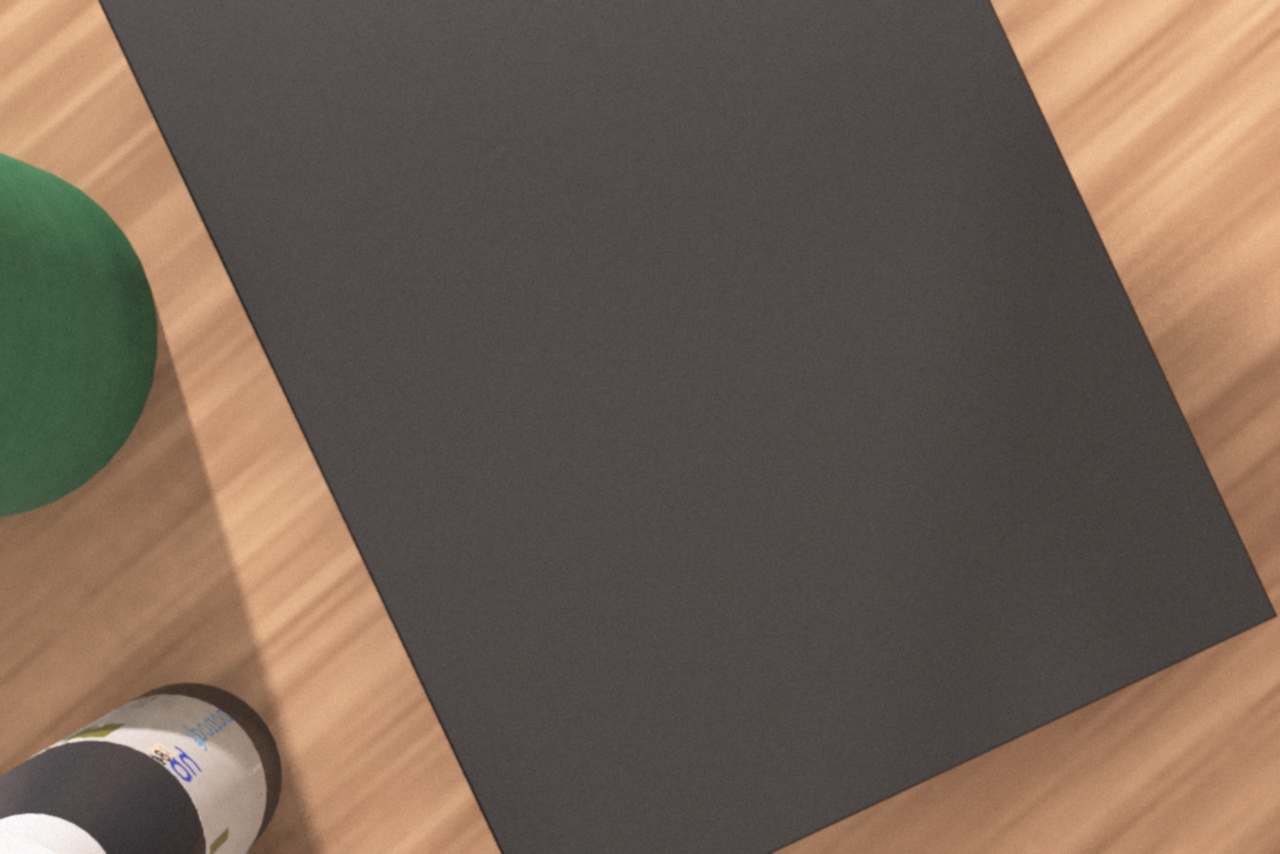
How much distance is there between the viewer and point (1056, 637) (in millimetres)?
313

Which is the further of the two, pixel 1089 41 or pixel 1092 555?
pixel 1089 41

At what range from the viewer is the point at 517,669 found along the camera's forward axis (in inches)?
12.33

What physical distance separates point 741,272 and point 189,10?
0.13m

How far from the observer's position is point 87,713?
344 mm

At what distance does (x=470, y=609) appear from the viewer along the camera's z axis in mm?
313

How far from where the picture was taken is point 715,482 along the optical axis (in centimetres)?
31.3

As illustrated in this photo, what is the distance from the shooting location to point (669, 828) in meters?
0.31

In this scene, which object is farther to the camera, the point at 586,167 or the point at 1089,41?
the point at 1089,41

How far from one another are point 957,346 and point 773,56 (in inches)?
2.78

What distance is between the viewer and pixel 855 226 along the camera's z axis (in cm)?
31.2

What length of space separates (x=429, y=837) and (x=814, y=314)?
5.79 inches

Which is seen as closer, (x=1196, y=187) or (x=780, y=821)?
(x=780, y=821)

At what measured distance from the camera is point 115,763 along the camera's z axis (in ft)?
0.90

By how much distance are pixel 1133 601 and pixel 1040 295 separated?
2.60 inches

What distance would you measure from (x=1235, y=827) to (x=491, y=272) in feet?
0.69

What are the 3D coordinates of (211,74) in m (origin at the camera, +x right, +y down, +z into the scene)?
(-0.088, -0.073, 0.312)

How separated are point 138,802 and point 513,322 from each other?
11.7 cm

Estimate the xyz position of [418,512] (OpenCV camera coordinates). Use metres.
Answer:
(-0.046, 0.018, 0.313)

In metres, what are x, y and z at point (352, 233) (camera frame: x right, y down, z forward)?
(-0.059, -0.040, 0.312)

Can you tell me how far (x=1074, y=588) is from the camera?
31.3 cm
